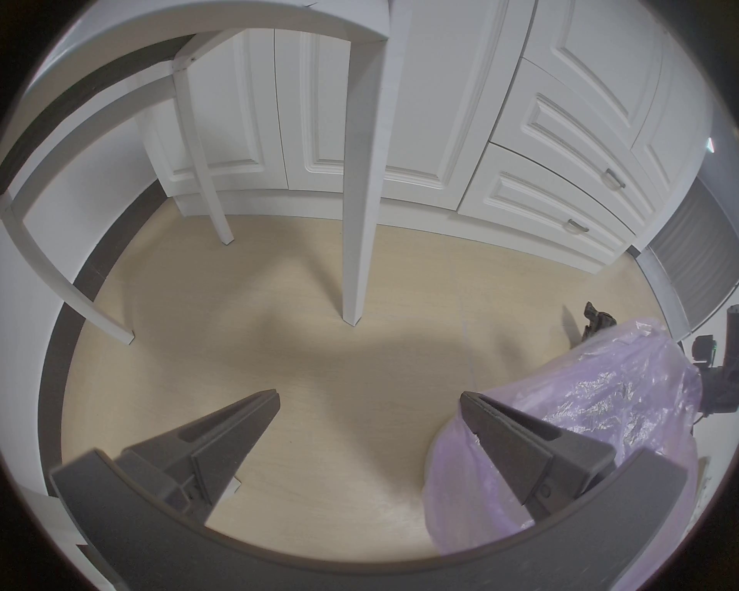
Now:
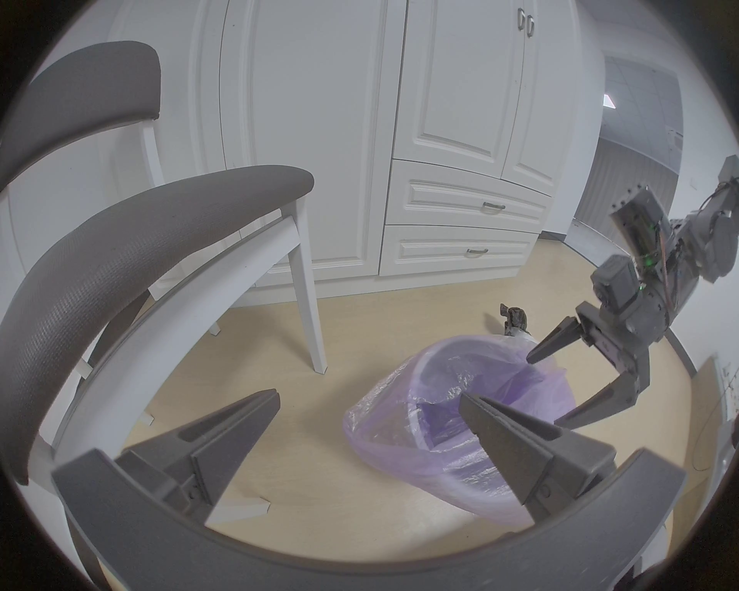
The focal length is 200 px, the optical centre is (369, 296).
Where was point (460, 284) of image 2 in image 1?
[542, 259]
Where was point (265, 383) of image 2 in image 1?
[271, 319]
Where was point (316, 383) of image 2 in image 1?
[341, 336]
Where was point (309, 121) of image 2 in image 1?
out of view
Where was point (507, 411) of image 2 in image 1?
on the gripper
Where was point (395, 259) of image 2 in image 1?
[485, 196]
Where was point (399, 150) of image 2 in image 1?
[532, 51]
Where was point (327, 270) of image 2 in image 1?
[391, 185]
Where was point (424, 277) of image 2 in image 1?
[508, 235]
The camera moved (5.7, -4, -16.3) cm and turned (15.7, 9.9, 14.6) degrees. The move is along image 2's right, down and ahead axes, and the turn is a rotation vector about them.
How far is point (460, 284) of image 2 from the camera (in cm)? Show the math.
Match in image 1: (542, 259)
Lens distortion: too large to triangulate
Estimated depth ~ 82.7 cm
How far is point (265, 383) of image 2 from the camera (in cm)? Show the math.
Match in image 1: (271, 319)
Lens distortion: too large to triangulate
Estimated depth ~ 43.7 cm
